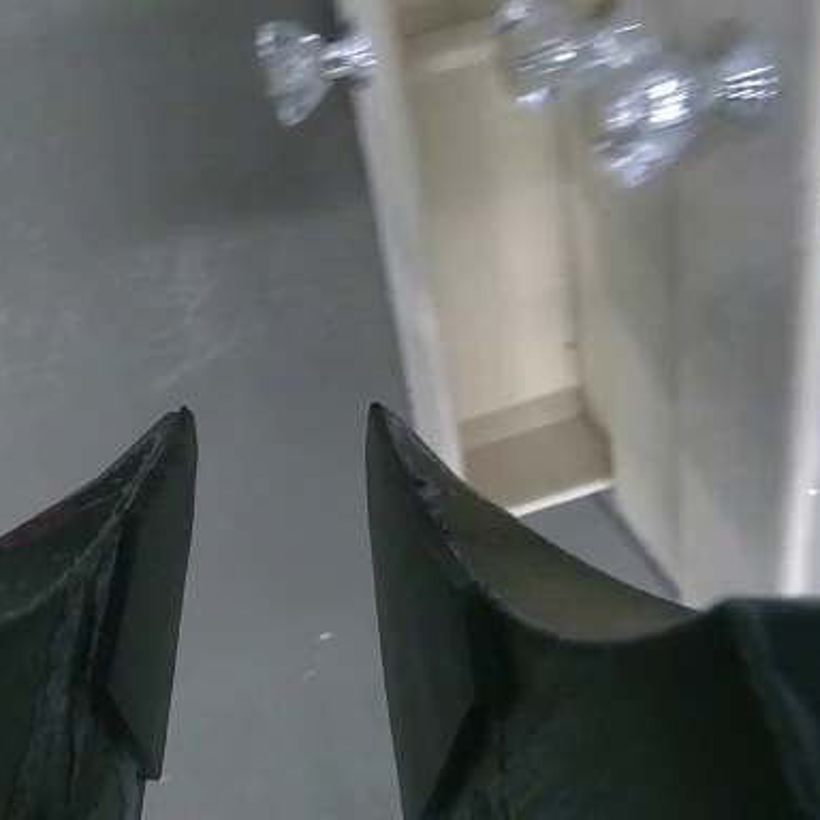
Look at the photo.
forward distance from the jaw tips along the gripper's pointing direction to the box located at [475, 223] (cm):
6.6
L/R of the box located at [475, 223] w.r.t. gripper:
right
